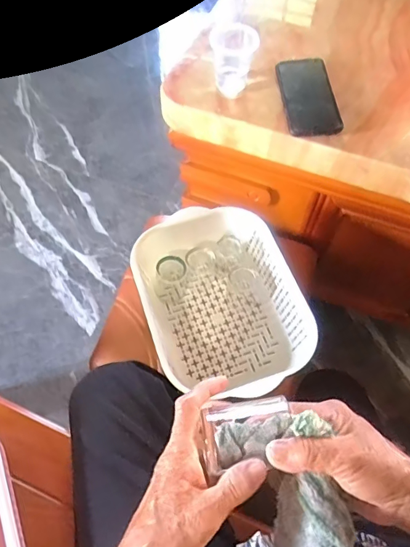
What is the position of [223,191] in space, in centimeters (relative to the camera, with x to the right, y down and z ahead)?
(3.5, -15.4, 82.3)

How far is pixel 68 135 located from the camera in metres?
1.411

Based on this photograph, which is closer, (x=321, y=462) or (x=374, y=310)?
(x=321, y=462)

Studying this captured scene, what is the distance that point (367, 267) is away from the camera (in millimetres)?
930

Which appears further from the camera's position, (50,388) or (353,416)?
(50,388)

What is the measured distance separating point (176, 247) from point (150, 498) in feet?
1.528

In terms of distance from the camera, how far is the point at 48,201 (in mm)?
1269

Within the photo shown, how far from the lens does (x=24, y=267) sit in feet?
3.742

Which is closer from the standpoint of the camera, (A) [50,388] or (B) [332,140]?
(B) [332,140]

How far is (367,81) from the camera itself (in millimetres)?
679

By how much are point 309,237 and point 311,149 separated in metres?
0.234

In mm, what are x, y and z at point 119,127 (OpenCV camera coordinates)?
(-284, -483, 1448)

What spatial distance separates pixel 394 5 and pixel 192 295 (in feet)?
2.118

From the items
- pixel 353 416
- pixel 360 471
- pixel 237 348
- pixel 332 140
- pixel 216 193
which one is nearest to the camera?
pixel 360 471

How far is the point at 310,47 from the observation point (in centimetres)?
73.5

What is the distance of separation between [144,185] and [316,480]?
1.139 meters

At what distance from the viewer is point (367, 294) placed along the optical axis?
3.238 feet

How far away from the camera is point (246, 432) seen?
1.052 ft

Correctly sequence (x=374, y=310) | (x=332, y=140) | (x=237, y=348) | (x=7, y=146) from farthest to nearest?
(x=7, y=146), (x=374, y=310), (x=237, y=348), (x=332, y=140)

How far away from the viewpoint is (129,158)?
4.543ft

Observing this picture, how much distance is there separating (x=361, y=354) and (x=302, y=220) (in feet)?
1.314

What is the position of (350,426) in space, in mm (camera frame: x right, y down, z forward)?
(105, 110, 316)

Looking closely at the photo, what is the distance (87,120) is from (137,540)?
4.560ft
